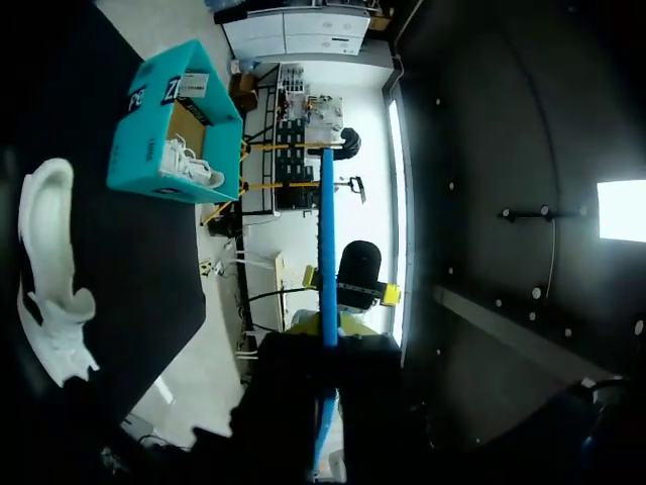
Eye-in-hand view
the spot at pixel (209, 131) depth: 58.5 centimeters
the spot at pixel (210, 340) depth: 187.2 centimeters
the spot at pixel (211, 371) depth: 170.0 centimeters
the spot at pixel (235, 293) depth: 287.9 centimeters
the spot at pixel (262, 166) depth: 291.3 centimeters
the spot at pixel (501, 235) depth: 204.7 centimeters
